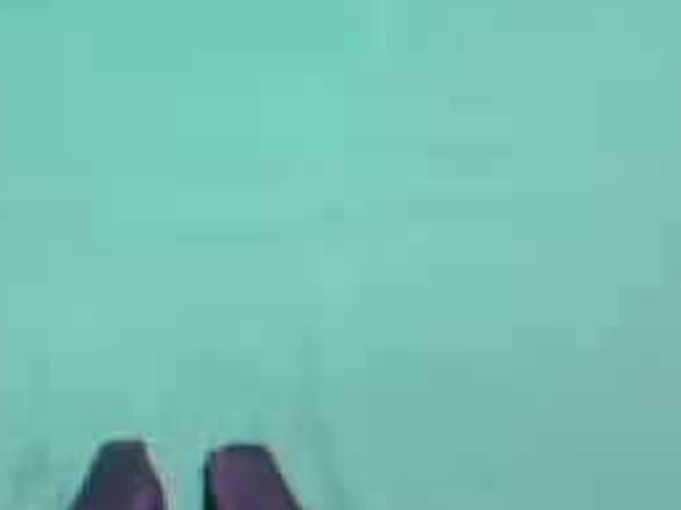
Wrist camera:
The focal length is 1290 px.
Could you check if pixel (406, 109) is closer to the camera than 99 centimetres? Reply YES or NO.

YES

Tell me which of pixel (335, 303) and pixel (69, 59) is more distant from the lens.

pixel (69, 59)

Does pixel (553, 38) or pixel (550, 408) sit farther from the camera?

pixel (553, 38)

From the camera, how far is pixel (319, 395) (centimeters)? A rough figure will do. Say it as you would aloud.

thirty-eight centimetres

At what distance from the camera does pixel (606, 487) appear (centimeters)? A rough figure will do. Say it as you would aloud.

thirty-five centimetres

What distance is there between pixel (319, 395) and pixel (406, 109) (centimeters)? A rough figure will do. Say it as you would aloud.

twelve centimetres

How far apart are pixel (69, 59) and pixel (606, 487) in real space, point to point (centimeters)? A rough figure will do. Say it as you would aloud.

twenty-seven centimetres

